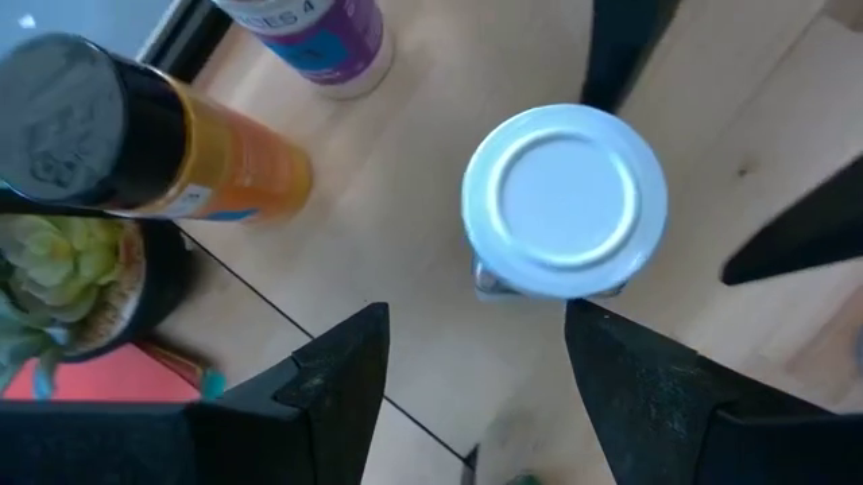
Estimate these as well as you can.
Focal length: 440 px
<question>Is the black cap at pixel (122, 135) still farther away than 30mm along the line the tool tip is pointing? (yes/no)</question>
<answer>No.</answer>
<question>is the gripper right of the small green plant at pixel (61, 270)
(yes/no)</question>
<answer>Yes.</answer>
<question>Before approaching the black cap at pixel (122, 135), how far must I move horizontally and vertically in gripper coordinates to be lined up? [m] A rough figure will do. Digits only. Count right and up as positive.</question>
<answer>-0.09, 0.04</answer>
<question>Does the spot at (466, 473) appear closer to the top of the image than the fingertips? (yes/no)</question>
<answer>No.</answer>
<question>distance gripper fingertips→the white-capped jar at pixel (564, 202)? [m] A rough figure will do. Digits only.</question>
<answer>0.04</answer>
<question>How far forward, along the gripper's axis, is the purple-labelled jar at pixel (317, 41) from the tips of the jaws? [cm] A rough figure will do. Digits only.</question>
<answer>7</answer>
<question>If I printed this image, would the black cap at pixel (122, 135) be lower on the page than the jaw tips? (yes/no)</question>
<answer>No.</answer>
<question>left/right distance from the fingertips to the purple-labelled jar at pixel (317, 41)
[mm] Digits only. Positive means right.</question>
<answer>-52</answer>
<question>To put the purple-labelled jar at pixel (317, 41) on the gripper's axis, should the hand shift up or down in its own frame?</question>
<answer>up</answer>
